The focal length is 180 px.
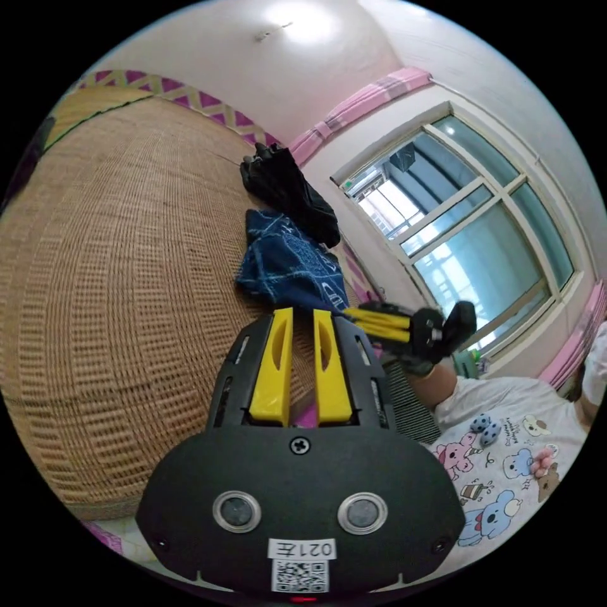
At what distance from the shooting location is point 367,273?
135.0 centimetres

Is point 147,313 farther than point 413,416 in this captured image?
No

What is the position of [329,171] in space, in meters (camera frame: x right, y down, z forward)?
(0.254, -1.438, 1.530)

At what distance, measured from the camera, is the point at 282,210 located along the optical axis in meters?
0.559

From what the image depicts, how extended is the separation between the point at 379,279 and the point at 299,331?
1.277m

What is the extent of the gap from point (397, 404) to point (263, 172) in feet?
5.516

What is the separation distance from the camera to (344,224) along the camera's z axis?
149.9 cm

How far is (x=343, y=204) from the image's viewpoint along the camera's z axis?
1.496 m

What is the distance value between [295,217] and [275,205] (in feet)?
0.286

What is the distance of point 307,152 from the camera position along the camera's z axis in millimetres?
1546

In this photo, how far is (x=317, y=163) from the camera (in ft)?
5.189

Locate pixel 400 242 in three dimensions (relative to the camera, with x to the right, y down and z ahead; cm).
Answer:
(85.9, -59.5, 139.7)

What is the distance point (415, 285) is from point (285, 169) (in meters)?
1.289

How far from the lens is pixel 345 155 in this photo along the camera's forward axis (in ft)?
4.657

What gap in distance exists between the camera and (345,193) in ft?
5.027

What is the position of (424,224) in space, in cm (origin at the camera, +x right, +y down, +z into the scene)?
(106.9, -75.6, 126.9)

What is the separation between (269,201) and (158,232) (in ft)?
1.427

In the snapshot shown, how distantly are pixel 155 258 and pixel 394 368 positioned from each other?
4.915 ft

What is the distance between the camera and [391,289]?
52.99 inches
